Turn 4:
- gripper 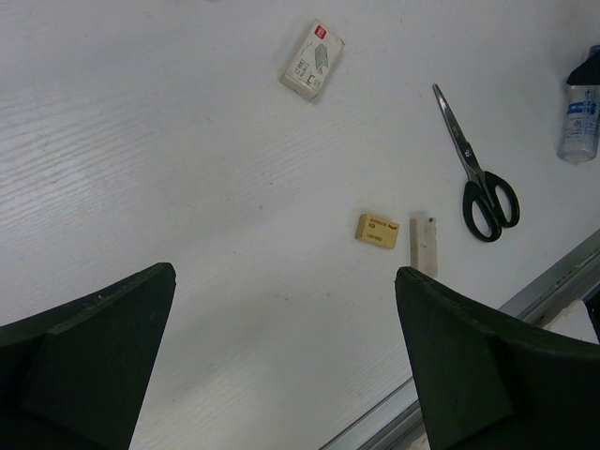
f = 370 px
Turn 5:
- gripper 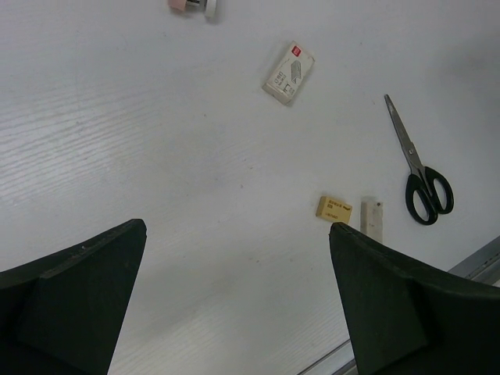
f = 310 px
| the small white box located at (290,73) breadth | 30 mm. |
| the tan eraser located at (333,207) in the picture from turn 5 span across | 24 mm. |
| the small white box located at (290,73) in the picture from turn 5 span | 56 mm. |
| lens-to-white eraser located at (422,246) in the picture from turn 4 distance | 315 mm. |
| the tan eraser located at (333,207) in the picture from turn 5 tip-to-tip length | 35 mm. |
